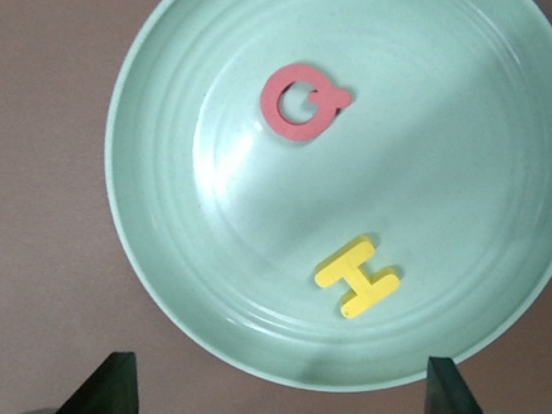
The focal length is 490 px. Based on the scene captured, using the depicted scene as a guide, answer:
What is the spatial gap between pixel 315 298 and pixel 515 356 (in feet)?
0.356

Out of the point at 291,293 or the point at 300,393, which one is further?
the point at 300,393

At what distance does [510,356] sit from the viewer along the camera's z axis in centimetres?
24.3

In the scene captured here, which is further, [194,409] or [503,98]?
[194,409]

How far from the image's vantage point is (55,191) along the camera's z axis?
0.801 ft

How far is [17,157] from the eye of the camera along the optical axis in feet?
0.793

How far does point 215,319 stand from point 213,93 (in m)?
0.104

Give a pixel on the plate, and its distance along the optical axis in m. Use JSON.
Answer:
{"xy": [475, 141], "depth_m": 0.212}

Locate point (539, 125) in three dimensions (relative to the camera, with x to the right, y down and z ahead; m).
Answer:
(0.112, -0.034, 0.199)

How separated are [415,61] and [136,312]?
0.182 metres

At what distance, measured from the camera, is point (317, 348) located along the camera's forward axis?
0.238 meters

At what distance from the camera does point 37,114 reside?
23.6cm

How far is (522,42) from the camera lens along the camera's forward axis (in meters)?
0.189

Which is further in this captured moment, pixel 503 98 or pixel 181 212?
pixel 181 212

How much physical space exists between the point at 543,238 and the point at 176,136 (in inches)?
6.64

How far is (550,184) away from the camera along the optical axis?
0.662 feet

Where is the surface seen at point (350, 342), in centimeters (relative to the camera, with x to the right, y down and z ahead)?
(3.6, 6.6, 23.8)

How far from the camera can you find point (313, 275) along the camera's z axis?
235mm
